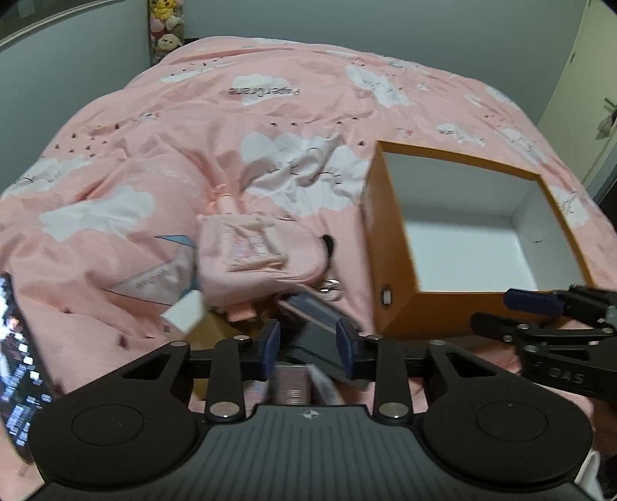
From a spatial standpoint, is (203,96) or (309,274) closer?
(309,274)

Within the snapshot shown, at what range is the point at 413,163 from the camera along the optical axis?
13.94 inches

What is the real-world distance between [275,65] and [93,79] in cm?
132.5

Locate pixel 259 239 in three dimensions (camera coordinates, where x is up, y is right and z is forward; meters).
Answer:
(0.016, -0.048, 0.267)

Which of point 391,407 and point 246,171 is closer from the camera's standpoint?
point 391,407

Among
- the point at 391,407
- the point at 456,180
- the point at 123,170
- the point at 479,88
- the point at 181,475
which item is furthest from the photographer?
the point at 479,88

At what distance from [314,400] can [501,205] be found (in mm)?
437

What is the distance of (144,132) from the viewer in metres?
0.395

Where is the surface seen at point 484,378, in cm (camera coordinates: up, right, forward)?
(-3.4, 4.8, 6.4)

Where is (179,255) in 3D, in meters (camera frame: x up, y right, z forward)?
(0.002, -0.135, 0.277)

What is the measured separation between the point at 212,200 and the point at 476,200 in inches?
16.01

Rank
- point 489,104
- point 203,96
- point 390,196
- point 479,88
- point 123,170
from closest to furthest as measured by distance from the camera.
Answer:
point 390,196 < point 123,170 < point 203,96 < point 489,104 < point 479,88

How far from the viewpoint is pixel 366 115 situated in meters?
0.592

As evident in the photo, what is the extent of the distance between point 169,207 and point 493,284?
43.9 centimetres

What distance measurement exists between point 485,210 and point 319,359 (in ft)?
1.295

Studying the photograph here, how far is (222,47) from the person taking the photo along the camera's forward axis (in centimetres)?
85.1

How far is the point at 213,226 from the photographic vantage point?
260 millimetres

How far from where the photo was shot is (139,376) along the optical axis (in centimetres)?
7.2

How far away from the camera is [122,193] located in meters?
0.263

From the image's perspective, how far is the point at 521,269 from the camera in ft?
1.243

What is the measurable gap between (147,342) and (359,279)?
0.253 meters

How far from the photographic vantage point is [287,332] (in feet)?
0.785

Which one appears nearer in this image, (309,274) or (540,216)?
(309,274)
